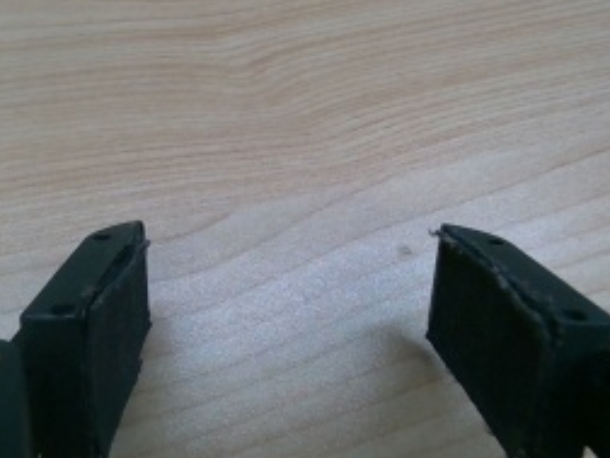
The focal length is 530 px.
Query: Where along the depth axis is the point at (296,30), counting from the camera? Use millimeters. Digits only.
Result: 162
Query: Is the point at (136,442) at a shallower depth than the point at (85,168)?
Result: Yes.
Query: Which object lies further away from the lens, the point at (279,350) or the point at (516,199)?
Result: point at (516,199)
Query: Camera-to-point at (495,158) range? Use millimeters. Digits only.
Result: 144
Query: How far into the scene is the point at (214,379), counting from the camera? Use millimeters. Digits only.
Result: 102
